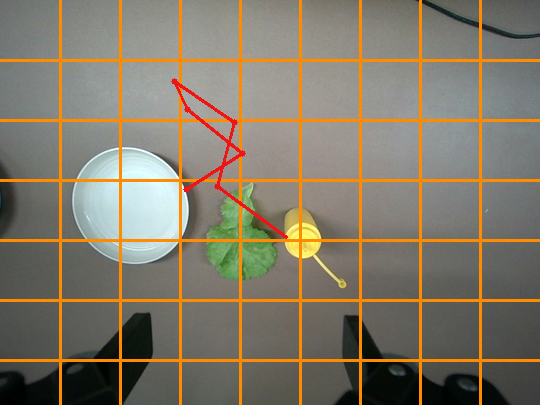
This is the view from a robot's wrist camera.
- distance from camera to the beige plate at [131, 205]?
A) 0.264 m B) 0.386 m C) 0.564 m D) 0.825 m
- C)
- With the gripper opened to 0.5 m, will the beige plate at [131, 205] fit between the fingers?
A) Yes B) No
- A)
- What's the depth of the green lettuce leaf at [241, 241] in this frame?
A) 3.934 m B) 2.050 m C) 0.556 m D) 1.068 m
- C)
